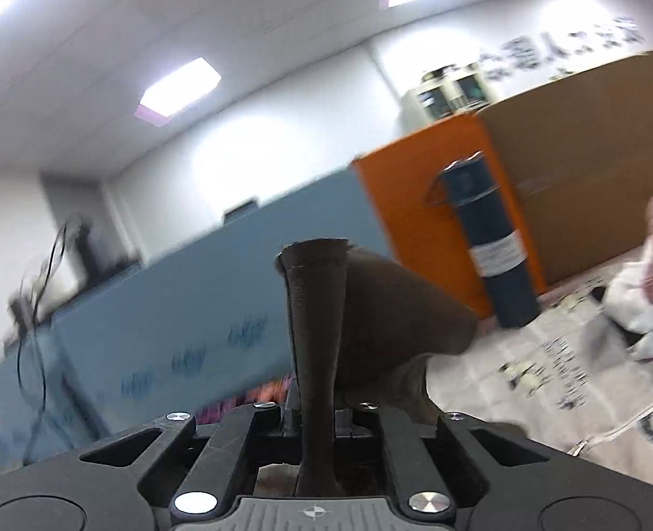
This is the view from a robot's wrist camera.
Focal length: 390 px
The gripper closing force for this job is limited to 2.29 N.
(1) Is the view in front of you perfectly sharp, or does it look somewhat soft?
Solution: It looks somewhat soft and hazy rather than perfectly sharp.
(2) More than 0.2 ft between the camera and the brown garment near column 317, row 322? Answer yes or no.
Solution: Yes.
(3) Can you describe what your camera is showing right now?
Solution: A tilted view of an indoor room shows a dark gripper in front of a dark brown piece of soft material, with blue, orange and brown panels, a dark blue cylinder with a white label, a printed light-coloured cloth and a lit ceiling panel behind.
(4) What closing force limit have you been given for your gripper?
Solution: The gripper closing force limit is 2.29 N.
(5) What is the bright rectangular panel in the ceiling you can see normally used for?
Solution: It is a ceiling light, used to illuminate the room.
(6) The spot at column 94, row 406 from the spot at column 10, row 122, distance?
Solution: 9.1 ft.
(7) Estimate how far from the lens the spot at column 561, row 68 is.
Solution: 11.6 ft.
